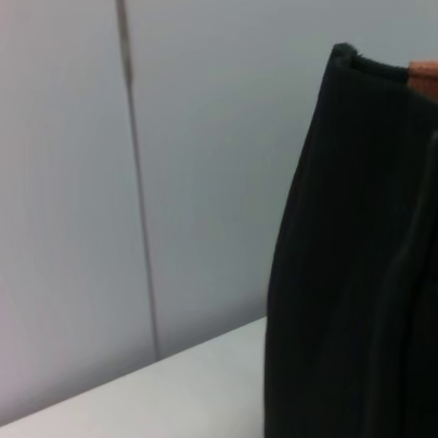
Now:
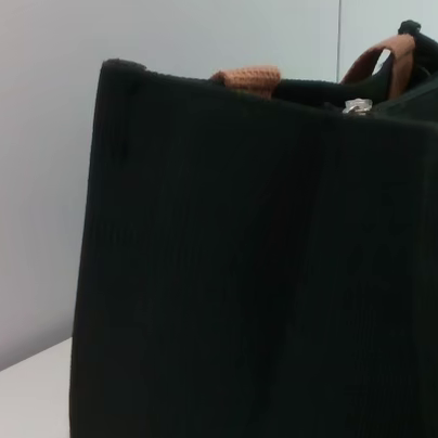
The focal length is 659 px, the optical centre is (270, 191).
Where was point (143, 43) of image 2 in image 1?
[412, 21]
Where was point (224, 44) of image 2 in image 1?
out of view
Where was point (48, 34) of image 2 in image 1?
[333, 13]
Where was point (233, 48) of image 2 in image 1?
out of view
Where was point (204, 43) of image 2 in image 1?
out of view
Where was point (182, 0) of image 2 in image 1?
out of view
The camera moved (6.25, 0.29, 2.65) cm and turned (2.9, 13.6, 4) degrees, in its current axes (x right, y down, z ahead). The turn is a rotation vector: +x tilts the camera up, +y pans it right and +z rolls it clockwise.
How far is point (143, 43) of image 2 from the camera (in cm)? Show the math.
Match in image 1: (412, 21)
Lens distortion: small
Without the rotation = (412, 21) rotated by (-2.9, -13.6, -4) degrees = (242, 56)
Disparity in x = 242 - 143 = 99 px
Pixels from centre = 242 - 270 = -28 px
Depth = (focal length × move right - pixels from centre × move ahead) / disparity = (659 × 6.25 - (-28) × 2.65) / 99 = (4118.75 - (-74.2)) / 99 = 4192.95 / 99 = 42.4 cm
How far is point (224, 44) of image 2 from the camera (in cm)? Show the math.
Match in image 1: out of view, so can't triangulate
Depth ≈ 47.9 cm
